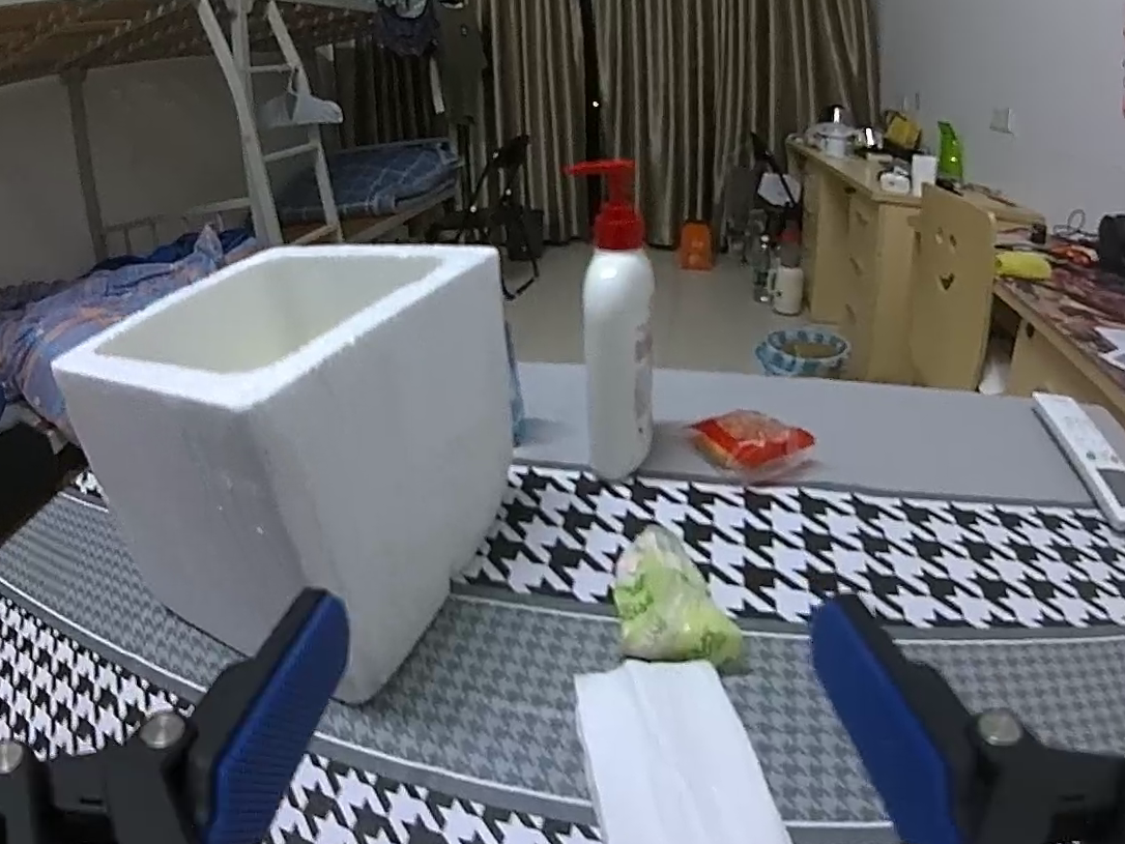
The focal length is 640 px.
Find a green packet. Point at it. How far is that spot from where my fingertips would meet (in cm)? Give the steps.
Where the fingertips would meet: at (583, 598), depth ~ 12.9 cm
Green packet: at (671, 600), depth ~ 27.5 cm
Ahead = object depth - fingertip depth = 27.5 - 12.9 = 14.6 cm
Right of the fingertips ~ 4.1 cm
Down from the fingertips ~ 4.3 cm
Distance = sqrt(ahead**2 + right**2 + down**2) = sqrt(14.6**2 + 4.1**2 + 4.3**2) = 15.8 cm
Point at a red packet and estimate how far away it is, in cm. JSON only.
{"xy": [751, 441], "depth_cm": 40.7}
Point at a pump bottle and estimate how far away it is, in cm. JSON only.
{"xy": [619, 351], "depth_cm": 37.1}
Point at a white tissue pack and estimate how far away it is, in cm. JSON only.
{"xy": [682, 786], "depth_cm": 21.3}
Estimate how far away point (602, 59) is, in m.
3.30
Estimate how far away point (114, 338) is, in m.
0.26
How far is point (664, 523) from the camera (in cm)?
37.5
